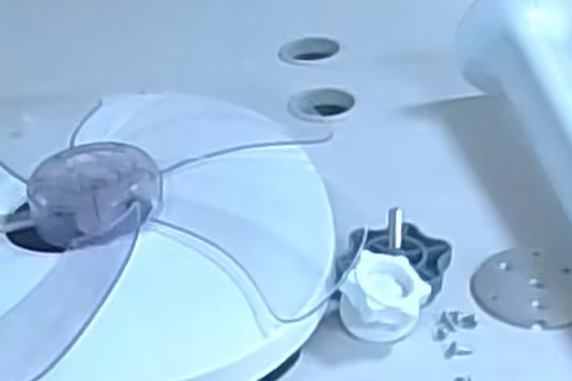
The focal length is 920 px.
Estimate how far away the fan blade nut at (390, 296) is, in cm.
59.6
